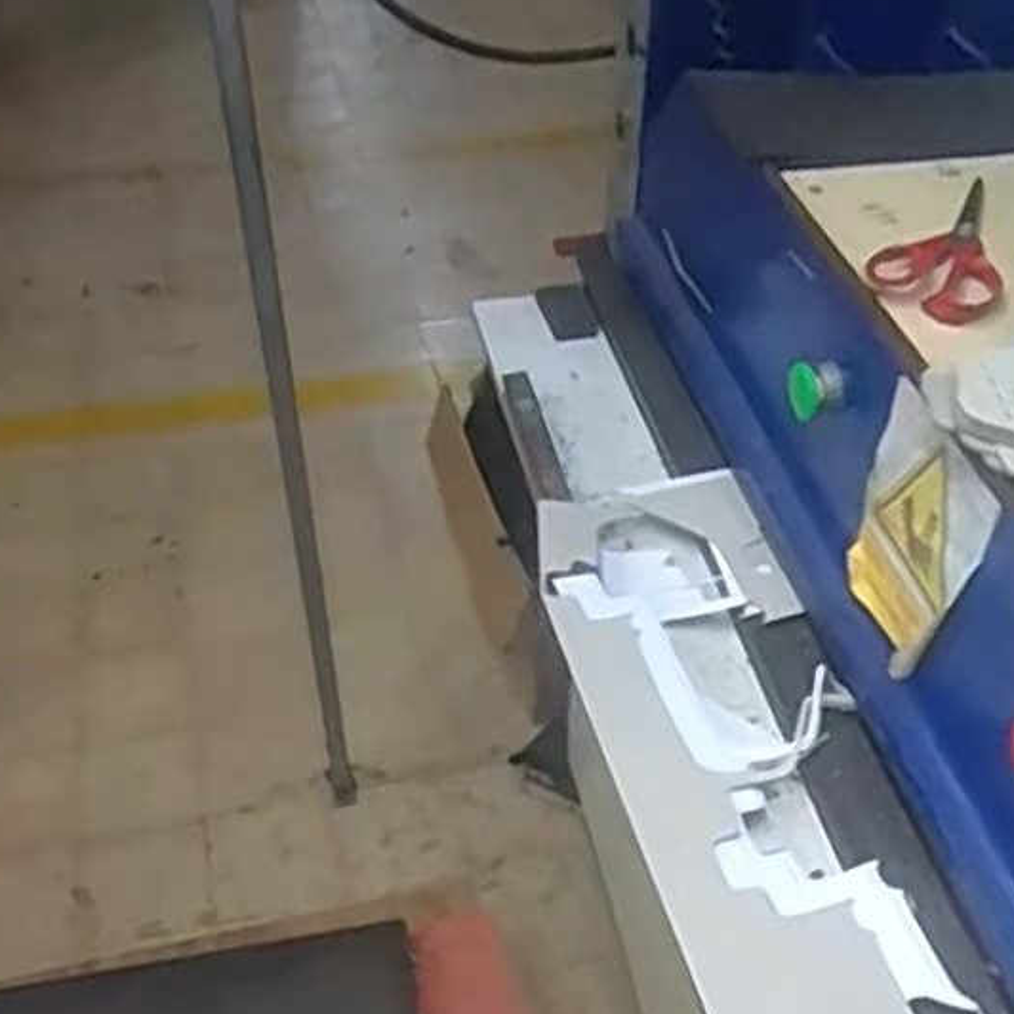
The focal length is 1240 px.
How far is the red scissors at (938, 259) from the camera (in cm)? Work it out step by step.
Opposite edges: (865, 279), (985, 190)
Real size across the view ≈ 10.3 cm
Apparent size = √((985 - 865)² + (279 - 190)²) = 149 px
Depth = focal length · real size / apparent size = 1240 · 10.3 / 149 = 85.7 cm
